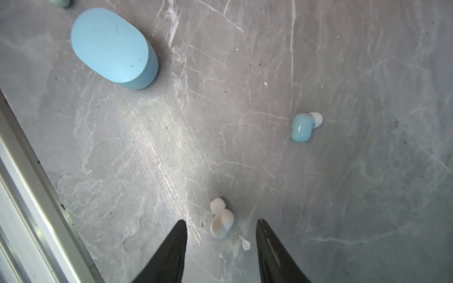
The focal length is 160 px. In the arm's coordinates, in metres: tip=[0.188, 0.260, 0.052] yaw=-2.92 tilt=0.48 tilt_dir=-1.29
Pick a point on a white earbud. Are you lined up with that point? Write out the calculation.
White earbud: pixel (222, 222)
Going straight down, the gripper lands at: (220, 203)
Offset right in the image ~ 0.000 m
Offset up in the image ~ -0.012 m
Image right, in the arm's axes = (cos(yaw), sin(yaw)) = (cos(-2.92), sin(-2.92)) = (-0.976, -0.220)
Image up, in the arm's axes = (-sin(yaw), cos(yaw)) = (0.220, -0.976)
Move = offset right * image right + offset up * image up = 0.000 * (-0.976, -0.220) + (-0.012) * (0.220, -0.976) = (-0.003, 0.012) m
Target = tip + move = (0.188, 0.260) + (-0.003, 0.012) = (0.185, 0.272) m
Length of the move = sqrt((-0.003)**2 + 0.012**2) = 0.012 m
Lined up (within 0.02 m)? 0.012 < 0.02, so yes
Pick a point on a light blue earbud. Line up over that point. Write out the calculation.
Light blue earbud: pixel (302, 127)
Going straight down, the gripper lands at: (220, 203)
Offset right in the image ~ 0.062 m
Offset up in the image ~ 0.058 m
Image right, in the arm's axes = (cos(yaw), sin(yaw)) = (cos(-2.92), sin(-2.92)) = (-0.976, -0.220)
Image up, in the arm's axes = (-sin(yaw), cos(yaw)) = (0.220, -0.976)
Move = offset right * image right + offset up * image up = 0.062 * (-0.976, -0.220) + 0.058 * (0.220, -0.976) = (-0.048, -0.070) m
Target = tip + move = (0.188, 0.260) + (-0.048, -0.070) = (0.140, 0.190) m
Length of the move = sqrt((-0.048)**2 + (-0.070)**2) = 0.085 m
Lined up before the move (within 0.02 m)? 0.085 >= 0.02, so no
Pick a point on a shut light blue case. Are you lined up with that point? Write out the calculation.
Shut light blue case: pixel (112, 46)
Going straight down, the gripper lands at: (220, 203)
Offset right in the image ~ -0.075 m
Offset up in the image ~ 0.109 m
Image right, in the arm's axes = (cos(yaw), sin(yaw)) = (cos(-2.92), sin(-2.92)) = (-0.976, -0.220)
Image up, in the arm's axes = (-sin(yaw), cos(yaw)) = (0.220, -0.976)
Move = offset right * image right + offset up * image up = -0.075 * (-0.976, -0.220) + 0.109 * (0.220, -0.976) = (0.097, -0.090) m
Target = tip + move = (0.188, 0.260) + (0.097, -0.090) = (0.285, 0.170) m
Length of the move = sqrt(0.097**2 + (-0.090)**2) = 0.132 m
Lined up (within 0.02 m)? 0.132 >= 0.02, so no
